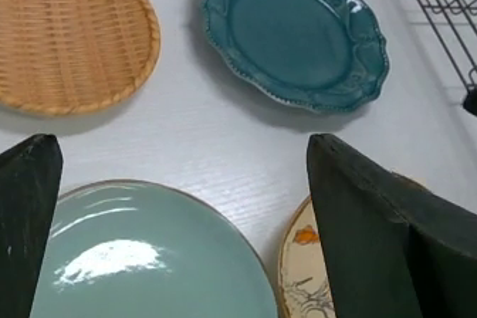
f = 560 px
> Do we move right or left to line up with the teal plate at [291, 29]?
right
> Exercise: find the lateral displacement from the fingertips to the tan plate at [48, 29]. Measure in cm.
12.4 cm left
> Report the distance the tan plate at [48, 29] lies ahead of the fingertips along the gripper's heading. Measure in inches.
approx. 9.9 in
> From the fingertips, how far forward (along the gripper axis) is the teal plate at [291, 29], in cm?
approx. 31.8 cm
